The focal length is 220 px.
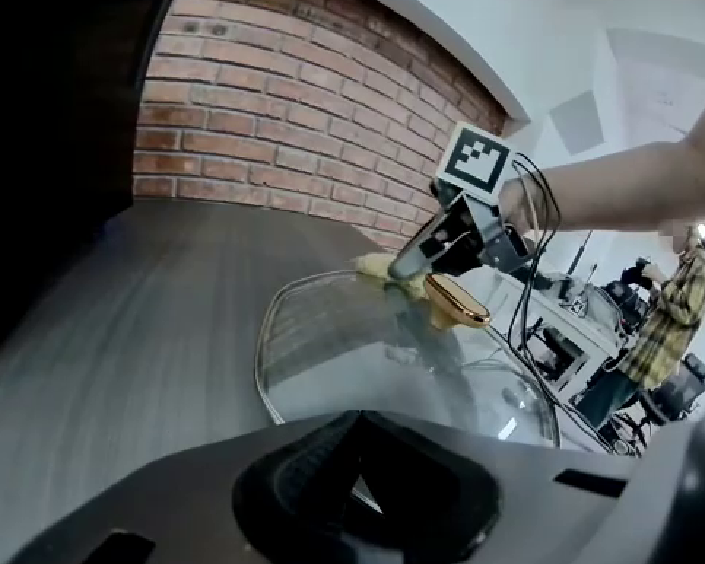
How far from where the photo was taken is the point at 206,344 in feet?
0.463

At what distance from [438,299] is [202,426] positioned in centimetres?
18.5

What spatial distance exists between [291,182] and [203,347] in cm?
56.4

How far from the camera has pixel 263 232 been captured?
0.400 meters

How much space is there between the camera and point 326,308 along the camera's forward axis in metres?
0.229

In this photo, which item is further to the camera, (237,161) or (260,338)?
(237,161)

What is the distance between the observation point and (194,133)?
0.424m

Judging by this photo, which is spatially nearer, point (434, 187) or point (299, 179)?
point (434, 187)

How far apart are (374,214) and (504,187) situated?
56.4cm

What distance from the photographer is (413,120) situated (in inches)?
24.95

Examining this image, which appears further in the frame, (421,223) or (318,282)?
(421,223)

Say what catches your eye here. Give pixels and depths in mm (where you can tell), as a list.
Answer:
- plaid shirt (672, 318)
- sponge (375, 268): 286 mm
- knob (457, 299): 164 mm

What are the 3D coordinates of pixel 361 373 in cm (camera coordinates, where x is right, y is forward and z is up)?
(0.7, 16.0, -7.1)

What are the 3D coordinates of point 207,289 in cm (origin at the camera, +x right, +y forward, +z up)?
(-14.5, 19.9, -0.5)

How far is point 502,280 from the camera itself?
90.5 centimetres

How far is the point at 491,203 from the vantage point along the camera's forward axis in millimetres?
188

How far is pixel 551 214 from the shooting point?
19.6 centimetres

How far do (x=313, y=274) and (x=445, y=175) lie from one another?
200 mm
